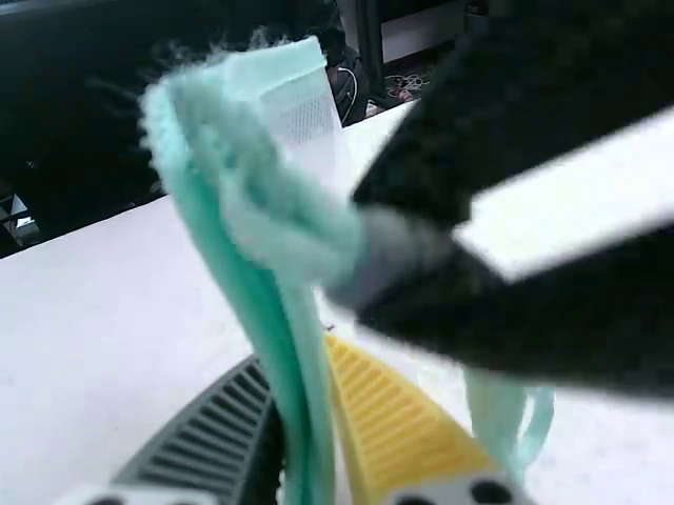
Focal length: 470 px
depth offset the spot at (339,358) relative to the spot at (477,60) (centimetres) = 4.7
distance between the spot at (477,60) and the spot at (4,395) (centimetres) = 38.6
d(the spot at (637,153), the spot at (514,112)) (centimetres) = 47.2
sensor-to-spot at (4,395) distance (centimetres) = 33.4
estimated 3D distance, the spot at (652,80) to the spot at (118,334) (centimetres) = 37.4
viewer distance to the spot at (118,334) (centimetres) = 36.5
